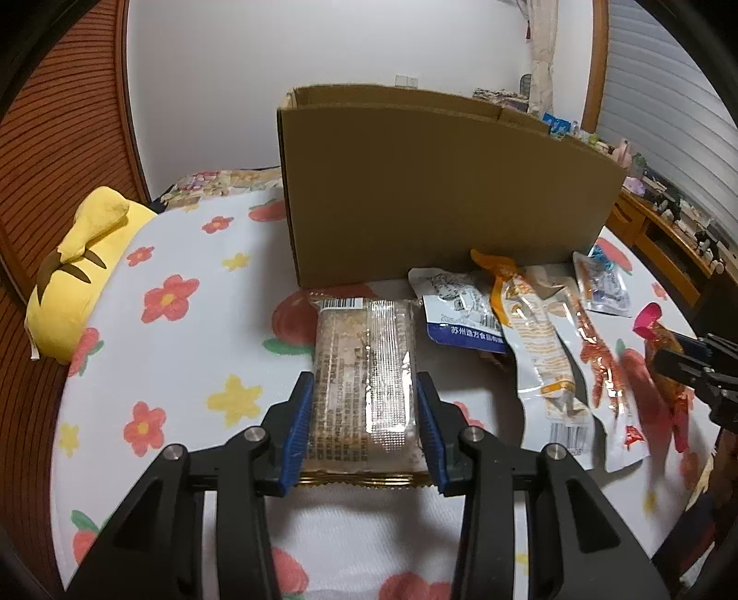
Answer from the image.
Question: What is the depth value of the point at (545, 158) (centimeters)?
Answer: 14.4 centimeters.

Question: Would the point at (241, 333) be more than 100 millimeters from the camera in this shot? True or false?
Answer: True.

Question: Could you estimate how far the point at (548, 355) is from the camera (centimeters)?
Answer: 13.0 centimeters.

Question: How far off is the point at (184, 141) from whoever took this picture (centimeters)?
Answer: 139.0 centimeters.

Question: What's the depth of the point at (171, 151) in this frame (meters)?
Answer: 1.405 meters.

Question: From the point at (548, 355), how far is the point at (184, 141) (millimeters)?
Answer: 2178 millimeters.

